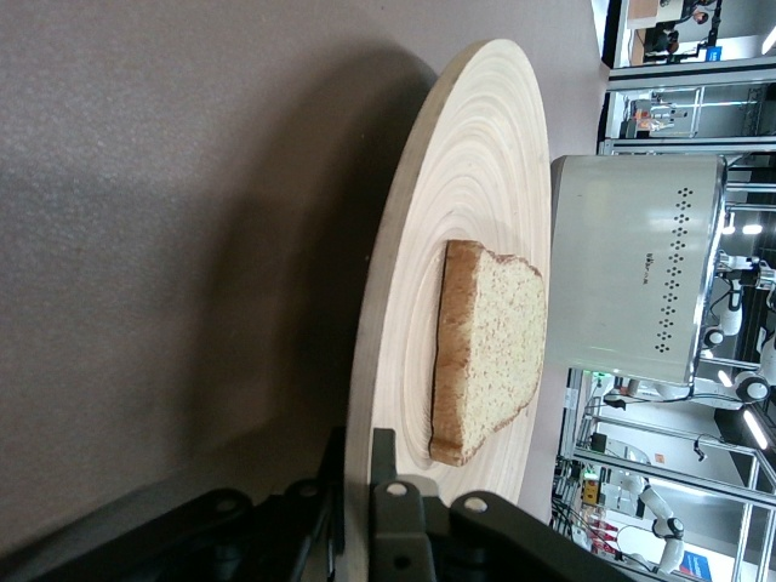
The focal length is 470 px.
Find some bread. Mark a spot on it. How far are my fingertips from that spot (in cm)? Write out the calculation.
Where the fingertips would meet: at (362, 473), depth ≈ 16.4 cm
Bread: at (491, 352), depth ≈ 24.0 cm
Ahead = object depth - fingertip depth = 24.0 - 16.4 = 7.6 cm
Right of the fingertips ≈ 6.1 cm
Down from the fingertips ≈ -3.4 cm
Distance = √(ahead² + right² + down²) = √(7.6² + 6.1² + (-3.4)²) = 10.3 cm
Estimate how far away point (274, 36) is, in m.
0.135
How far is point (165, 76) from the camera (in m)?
0.105
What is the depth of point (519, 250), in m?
0.305
